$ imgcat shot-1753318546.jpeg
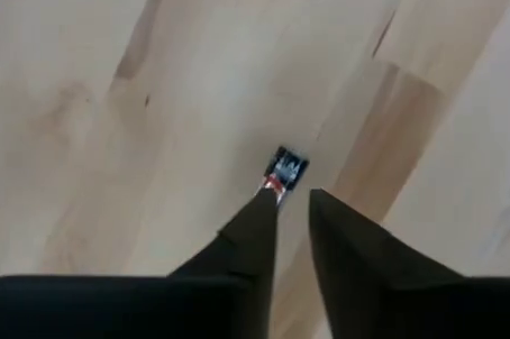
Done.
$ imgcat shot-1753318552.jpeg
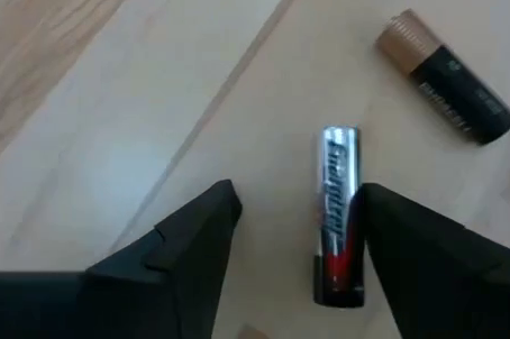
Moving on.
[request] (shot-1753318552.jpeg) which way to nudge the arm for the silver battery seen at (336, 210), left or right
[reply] right
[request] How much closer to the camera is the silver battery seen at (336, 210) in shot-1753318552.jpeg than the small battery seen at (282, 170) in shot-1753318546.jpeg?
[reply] 5.1cm
